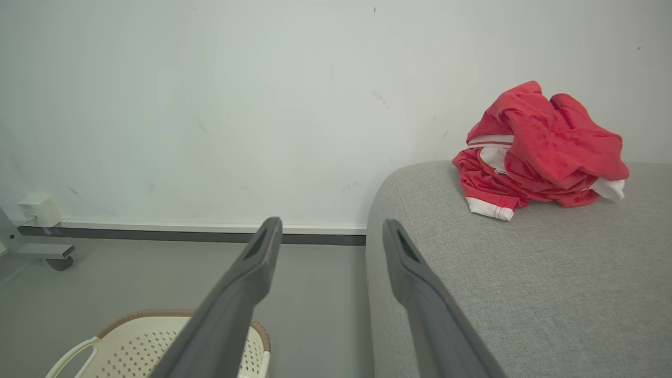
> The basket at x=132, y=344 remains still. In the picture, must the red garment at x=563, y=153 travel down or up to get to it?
Down.
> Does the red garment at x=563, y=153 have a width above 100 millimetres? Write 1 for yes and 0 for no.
1
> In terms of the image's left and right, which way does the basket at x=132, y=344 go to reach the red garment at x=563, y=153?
Right.
